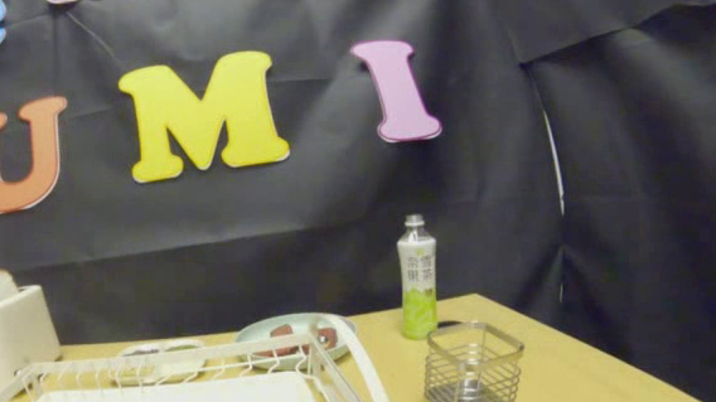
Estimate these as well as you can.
depth at the surface at (98, 53)	74.7 cm
the bottle at (417, 277) depth from viewpoint	61.2 cm
distance camera to the surface at (317, 345)	45.8 cm
the surface at (194, 190) camera depth	78.6 cm
the bottle at (417, 277) ↔ the surface at (546, 125) distance	69.1 cm
nearer the camera, the surface at (546, 125) or the surface at (230, 59)	the surface at (230, 59)
